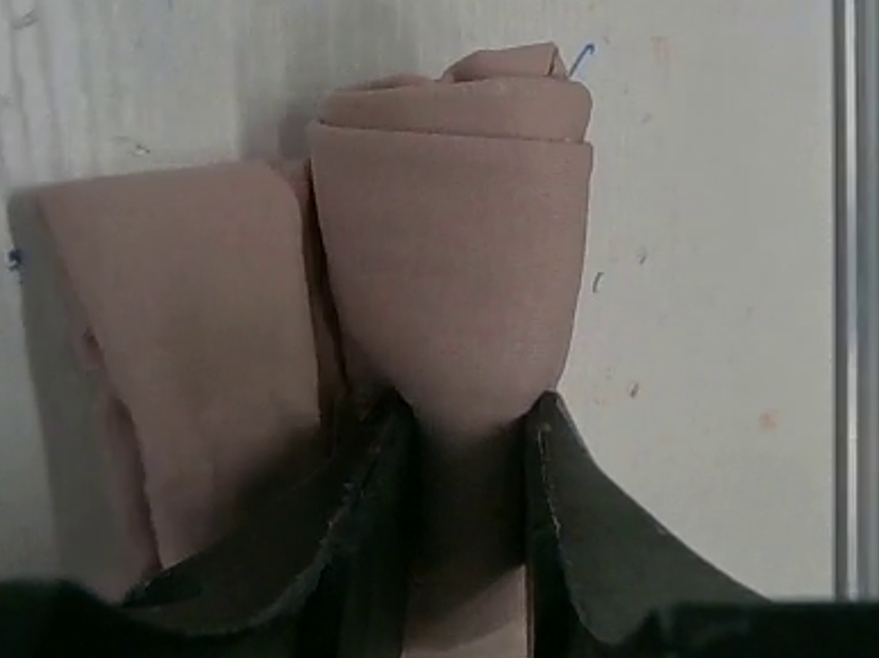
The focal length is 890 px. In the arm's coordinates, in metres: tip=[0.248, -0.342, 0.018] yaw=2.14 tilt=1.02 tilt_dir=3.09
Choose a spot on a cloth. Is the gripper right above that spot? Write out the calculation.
Cloth: at (409, 259)
Where the gripper would land: (470, 407)
Offset right in the image: about -0.016 m
Offset up in the image: about 0.026 m
Image right, in the arm's axes = (cos(yaw), sin(yaw)) = (cos(2.14), sin(2.14)) = (-0.539, 0.842)
Image up, in the arm's axes = (-sin(yaw), cos(yaw)) = (-0.842, -0.539)
Move = offset right * image right + offset up * image up = -0.016 * (-0.539, 0.842) + 0.026 * (-0.842, -0.539) = (-0.013, -0.027) m
Goal = tip + move = (0.248, -0.342) + (-0.013, -0.027) = (0.235, -0.369) m
Length of the move = sqrt((-0.013)^2 + (-0.027)^2) = 0.030 m
Lined up (within 0.02 m)? 0.030 >= 0.02, so no
